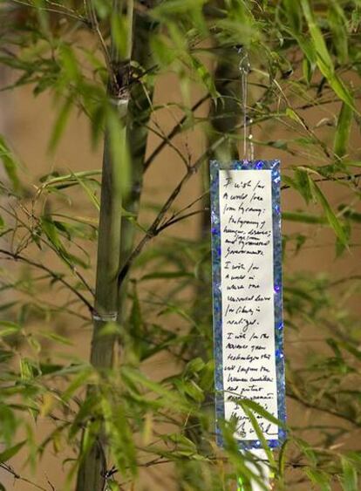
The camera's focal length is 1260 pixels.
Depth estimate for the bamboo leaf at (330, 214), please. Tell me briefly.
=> The camera is 1098mm from the bamboo leaf at (330, 214).
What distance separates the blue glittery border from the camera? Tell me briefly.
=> It's about 1100mm away.
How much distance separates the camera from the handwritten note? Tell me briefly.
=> That's 1102mm.
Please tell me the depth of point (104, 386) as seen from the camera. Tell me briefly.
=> Maybe 959mm.
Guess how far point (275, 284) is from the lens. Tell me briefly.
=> The camera is 1107mm from point (275, 284).
